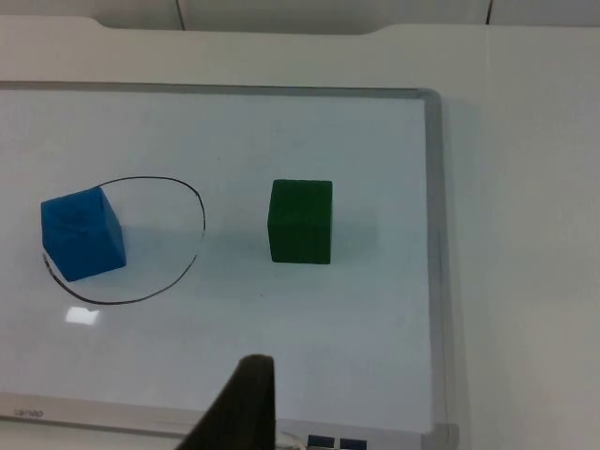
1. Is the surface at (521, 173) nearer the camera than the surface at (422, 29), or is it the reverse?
the surface at (521, 173)
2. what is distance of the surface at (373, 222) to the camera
approximately 19.4 in
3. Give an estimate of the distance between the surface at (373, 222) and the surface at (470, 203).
approximately 3.5 in
